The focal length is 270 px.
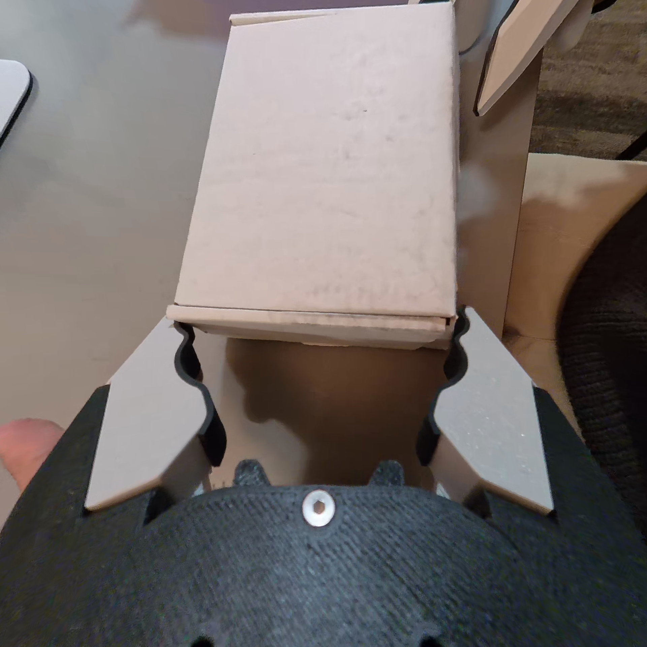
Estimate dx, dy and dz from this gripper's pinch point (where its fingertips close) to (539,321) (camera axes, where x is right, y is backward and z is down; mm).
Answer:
(168, -59, 13)

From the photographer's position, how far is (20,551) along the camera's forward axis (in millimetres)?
48

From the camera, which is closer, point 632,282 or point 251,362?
point 251,362

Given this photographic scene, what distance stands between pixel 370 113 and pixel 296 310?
0.089 m

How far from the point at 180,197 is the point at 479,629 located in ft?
0.745

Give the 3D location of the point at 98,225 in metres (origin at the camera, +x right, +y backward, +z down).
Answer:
(-0.154, -0.186, -0.067)

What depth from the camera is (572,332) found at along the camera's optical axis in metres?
0.185

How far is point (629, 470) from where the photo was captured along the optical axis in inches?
6.14

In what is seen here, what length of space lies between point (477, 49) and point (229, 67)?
16.9 cm

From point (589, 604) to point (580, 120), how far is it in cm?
146.4

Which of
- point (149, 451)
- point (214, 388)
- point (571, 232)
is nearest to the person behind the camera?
point (149, 451)

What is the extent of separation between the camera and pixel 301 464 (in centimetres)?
13.8

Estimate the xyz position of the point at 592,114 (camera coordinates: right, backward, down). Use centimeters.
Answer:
(94.3, -95.2, -73.5)

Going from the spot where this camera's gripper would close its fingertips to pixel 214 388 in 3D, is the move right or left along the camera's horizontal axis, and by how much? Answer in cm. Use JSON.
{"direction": "left", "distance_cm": 6.1}

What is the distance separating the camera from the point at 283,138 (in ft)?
0.381

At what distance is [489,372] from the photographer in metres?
0.086

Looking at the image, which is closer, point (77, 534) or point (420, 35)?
point (77, 534)

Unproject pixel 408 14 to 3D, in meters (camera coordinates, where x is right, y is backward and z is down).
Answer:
(0.039, -0.124, -0.141)

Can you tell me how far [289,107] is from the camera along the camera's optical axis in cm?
11.9

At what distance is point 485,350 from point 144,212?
0.217 meters

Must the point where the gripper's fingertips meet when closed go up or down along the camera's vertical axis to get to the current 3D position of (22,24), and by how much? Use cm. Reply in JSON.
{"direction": "up", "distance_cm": 25.6}

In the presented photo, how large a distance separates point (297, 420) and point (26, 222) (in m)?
0.239

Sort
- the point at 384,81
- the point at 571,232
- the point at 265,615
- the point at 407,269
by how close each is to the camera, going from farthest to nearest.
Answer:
the point at 571,232 → the point at 384,81 → the point at 407,269 → the point at 265,615

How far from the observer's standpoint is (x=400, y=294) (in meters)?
0.094

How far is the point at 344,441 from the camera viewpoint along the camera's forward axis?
138mm

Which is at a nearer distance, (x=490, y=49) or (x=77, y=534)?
(x=77, y=534)

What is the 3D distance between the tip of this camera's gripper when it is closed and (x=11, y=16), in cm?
40.4
